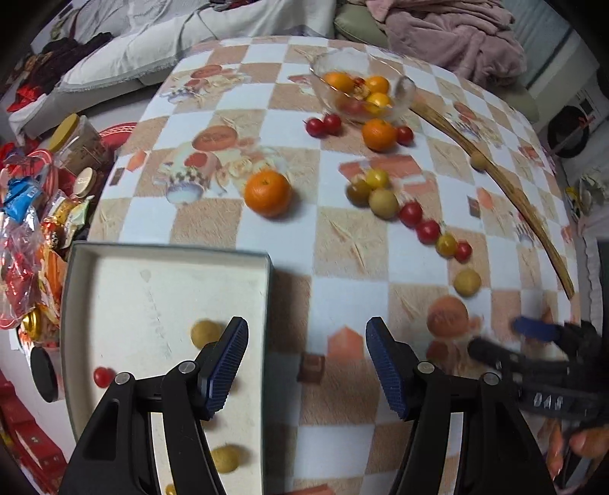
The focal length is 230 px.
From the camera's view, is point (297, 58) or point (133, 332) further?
point (297, 58)

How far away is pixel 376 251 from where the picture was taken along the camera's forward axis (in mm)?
200

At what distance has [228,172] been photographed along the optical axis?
210 mm

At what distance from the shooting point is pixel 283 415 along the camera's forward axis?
0.16 m

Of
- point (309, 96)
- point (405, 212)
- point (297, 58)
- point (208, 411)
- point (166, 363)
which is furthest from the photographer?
point (297, 58)

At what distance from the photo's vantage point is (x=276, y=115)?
233 mm

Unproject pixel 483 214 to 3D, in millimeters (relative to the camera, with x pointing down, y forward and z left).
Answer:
(-54, 221, -213)

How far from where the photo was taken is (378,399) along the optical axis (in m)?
0.17

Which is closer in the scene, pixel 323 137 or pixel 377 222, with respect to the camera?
pixel 377 222

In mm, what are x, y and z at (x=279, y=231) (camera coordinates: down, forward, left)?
(-24, 199, 24)

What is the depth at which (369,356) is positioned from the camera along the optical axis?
0.18 metres

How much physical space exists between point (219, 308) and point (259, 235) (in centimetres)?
7.0

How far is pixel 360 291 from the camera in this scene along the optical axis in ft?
0.63

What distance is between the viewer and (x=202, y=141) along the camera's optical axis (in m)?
0.22

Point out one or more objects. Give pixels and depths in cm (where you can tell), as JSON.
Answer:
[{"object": "cherry tomato", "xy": [103, 376]}, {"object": "glass bowl", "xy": [405, 89]}, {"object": "white cardboard box", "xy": [167, 266], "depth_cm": 18.0}, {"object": "longan", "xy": [205, 333], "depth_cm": 14.9}]

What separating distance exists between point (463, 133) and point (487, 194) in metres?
0.11

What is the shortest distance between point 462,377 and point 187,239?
21.8 centimetres

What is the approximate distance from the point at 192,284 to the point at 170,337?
50 mm
